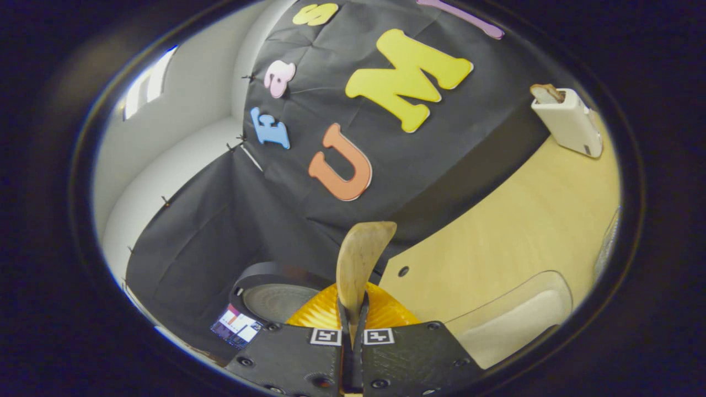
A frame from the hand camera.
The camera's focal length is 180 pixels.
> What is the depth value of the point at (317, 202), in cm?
It's about 92.8 centimeters away.
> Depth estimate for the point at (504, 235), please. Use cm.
Maybe 33.7 centimeters.
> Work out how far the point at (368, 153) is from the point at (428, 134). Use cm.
23.7 centimeters
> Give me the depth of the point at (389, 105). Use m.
Close to 0.466 meters.
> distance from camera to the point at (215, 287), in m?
Somewhere near 0.891 meters.
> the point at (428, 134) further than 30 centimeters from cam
yes
